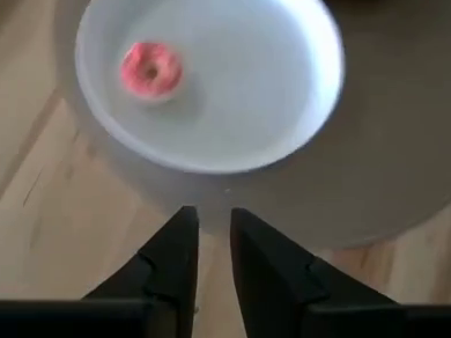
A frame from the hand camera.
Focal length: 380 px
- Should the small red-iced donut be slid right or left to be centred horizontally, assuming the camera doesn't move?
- Right.
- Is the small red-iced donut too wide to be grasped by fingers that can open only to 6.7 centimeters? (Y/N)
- N.
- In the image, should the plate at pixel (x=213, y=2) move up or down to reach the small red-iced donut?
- Down.
